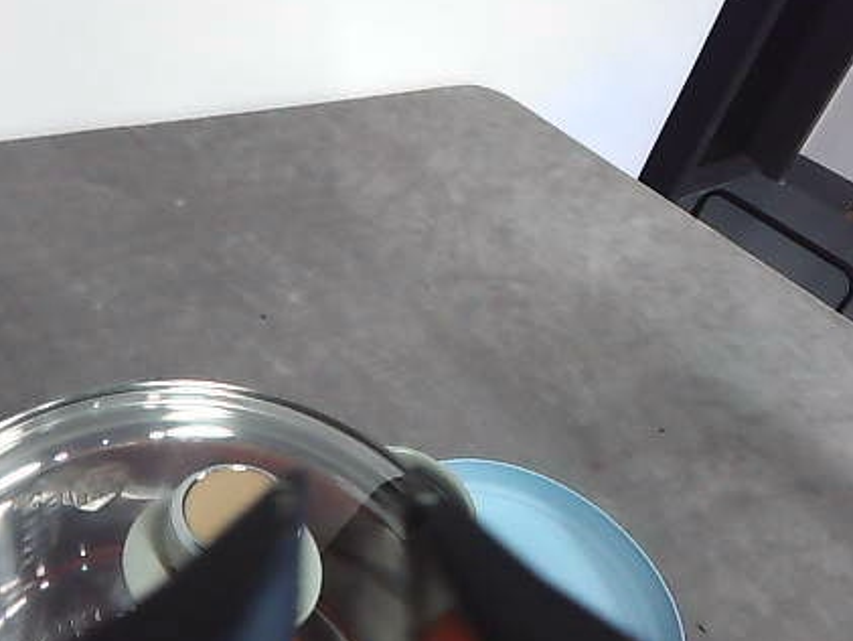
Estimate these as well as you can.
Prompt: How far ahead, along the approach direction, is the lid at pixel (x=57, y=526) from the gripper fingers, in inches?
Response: Roughly 9.2 in ahead of the tips.

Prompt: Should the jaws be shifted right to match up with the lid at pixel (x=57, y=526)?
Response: No.

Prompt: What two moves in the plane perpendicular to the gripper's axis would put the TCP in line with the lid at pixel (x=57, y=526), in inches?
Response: It's 5.2 in to the left and 6.2 in down in the gripper's frame.

